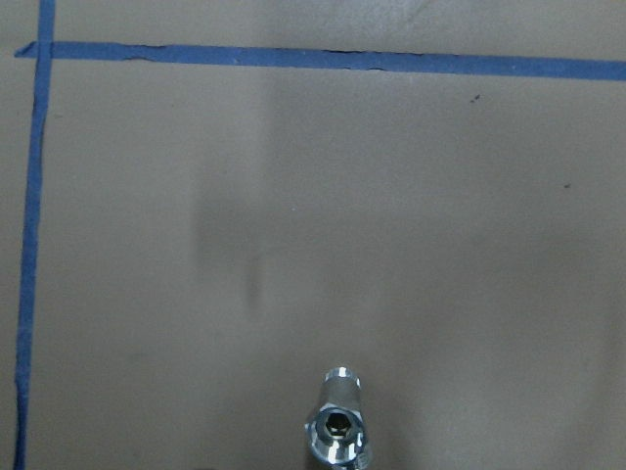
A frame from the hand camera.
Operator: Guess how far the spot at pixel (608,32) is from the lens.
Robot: 231 millimeters
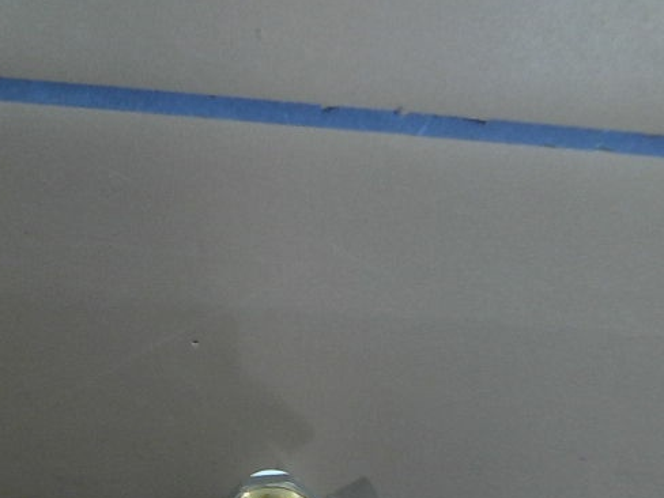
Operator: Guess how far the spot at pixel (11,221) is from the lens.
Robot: 247 millimeters
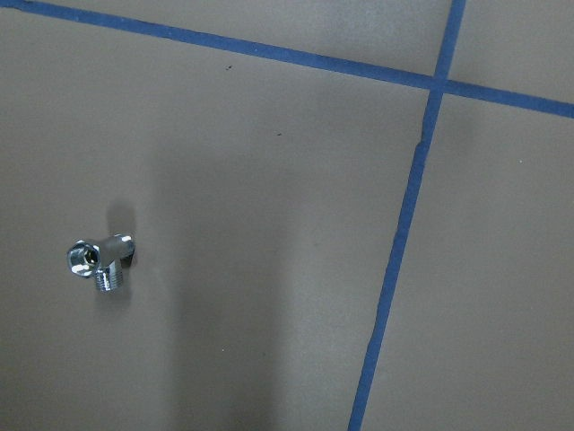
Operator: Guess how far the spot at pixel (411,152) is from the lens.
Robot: 317 millimeters
